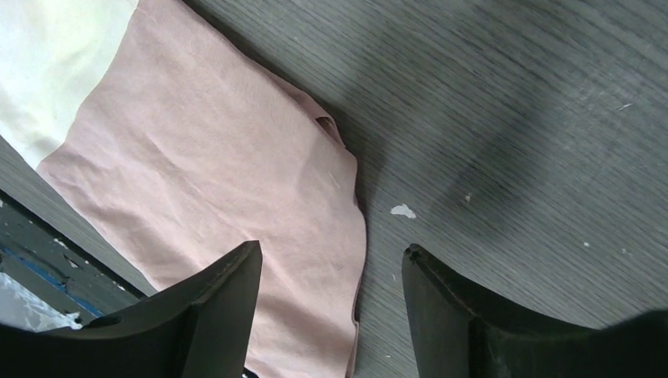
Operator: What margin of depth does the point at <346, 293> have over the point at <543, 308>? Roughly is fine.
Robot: About 0.04 meters
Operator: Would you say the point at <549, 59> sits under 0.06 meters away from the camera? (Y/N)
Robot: N
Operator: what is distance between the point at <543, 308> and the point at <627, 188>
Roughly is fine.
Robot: About 0.06 meters
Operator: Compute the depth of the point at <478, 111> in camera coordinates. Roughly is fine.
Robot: About 0.13 meters
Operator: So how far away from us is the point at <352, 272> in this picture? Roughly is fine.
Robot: About 0.19 meters
